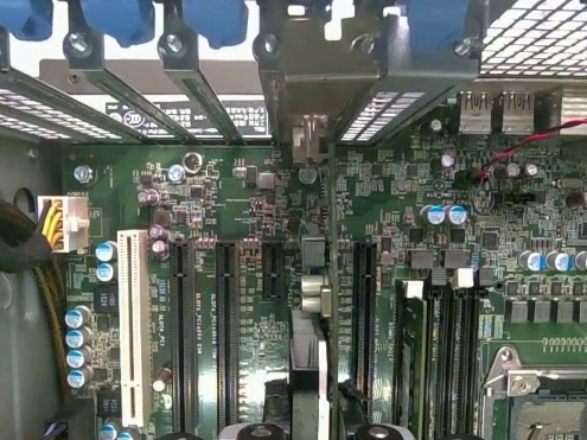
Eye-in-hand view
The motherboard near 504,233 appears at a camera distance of 21 cm.
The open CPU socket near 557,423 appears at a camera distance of 21 cm.
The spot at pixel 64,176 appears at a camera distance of 21 cm.
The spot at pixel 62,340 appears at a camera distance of 21 cm.
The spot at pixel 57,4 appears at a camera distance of 10 cm.
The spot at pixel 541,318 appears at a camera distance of 21 cm.
